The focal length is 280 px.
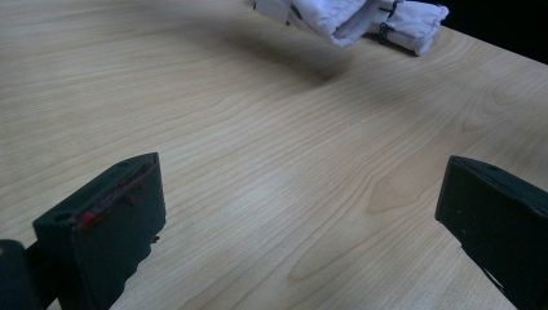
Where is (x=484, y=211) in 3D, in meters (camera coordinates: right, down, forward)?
(0.055, 0.015, 0.073)

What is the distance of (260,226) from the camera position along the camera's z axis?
0.139m

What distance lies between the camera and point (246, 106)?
0.210 meters

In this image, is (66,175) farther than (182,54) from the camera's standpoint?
No

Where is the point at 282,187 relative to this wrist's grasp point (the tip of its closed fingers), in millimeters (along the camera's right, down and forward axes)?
(-5, 11, 44)

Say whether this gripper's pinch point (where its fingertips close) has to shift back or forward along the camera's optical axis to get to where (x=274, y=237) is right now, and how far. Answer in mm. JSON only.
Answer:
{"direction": "forward", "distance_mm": 22}

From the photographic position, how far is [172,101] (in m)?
0.204

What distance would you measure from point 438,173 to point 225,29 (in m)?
0.258

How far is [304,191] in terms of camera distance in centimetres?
15.8

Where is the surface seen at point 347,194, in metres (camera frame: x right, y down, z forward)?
(0.042, 0.022, 0.160)

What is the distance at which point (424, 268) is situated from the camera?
133 mm

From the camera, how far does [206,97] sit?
0.213 metres

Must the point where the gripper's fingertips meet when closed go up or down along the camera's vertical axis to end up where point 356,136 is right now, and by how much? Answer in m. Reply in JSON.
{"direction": "up", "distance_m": 0.021}

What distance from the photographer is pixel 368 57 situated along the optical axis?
0.981 feet

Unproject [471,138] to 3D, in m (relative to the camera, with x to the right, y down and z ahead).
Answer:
(0.150, -0.013, 0.212)

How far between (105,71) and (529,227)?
263 mm

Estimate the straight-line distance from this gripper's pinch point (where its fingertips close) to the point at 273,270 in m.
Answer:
0.046

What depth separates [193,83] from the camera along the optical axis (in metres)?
0.225

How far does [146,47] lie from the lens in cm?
26.1

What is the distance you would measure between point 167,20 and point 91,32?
0.261 ft

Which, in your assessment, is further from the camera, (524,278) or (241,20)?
(241,20)

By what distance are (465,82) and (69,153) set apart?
343mm

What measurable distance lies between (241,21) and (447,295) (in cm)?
32.8

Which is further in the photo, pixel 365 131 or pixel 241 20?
pixel 241 20

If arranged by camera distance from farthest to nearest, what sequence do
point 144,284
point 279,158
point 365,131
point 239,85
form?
point 239,85
point 365,131
point 279,158
point 144,284

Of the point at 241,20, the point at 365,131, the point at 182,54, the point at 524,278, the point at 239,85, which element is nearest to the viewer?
the point at 524,278

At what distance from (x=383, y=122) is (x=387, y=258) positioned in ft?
0.379
